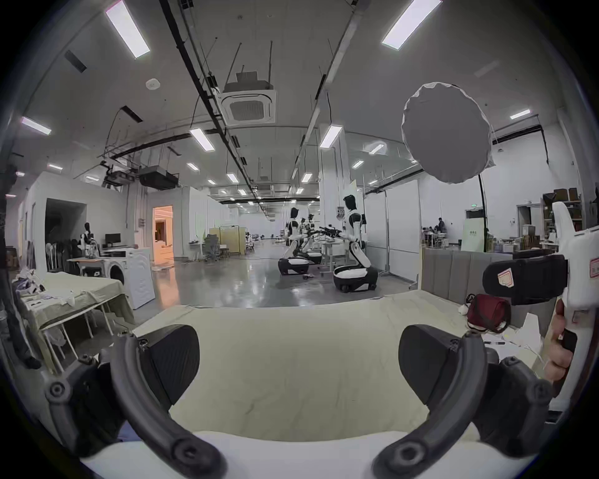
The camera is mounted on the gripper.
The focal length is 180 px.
Input: Now determine: pixel [251, 210] or pixel [210, 256], which is farther from the camera?
Output: Pixel [251, 210].
Input: How far from the camera would you say pixel [177, 184] is?
Output: 19.7 ft.
Input: Tell me how far into the scene pixel [333, 332] sits, measured from the camera.
Output: 2.6 ft.
Input: Camera-to-pixel [231, 301] range?
Output: 8.3 ft.
